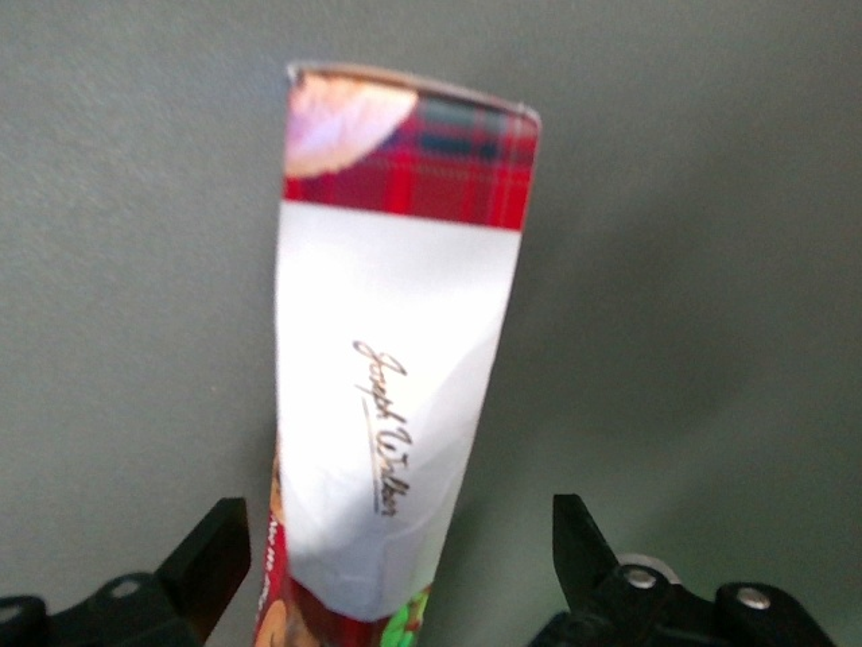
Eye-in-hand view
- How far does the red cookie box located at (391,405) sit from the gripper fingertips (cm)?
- About 8.7 cm straight-line.
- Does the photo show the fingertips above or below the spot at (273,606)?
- The fingertips appear above the spot at (273,606) in the photo.
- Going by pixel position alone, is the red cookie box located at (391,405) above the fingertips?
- Yes.
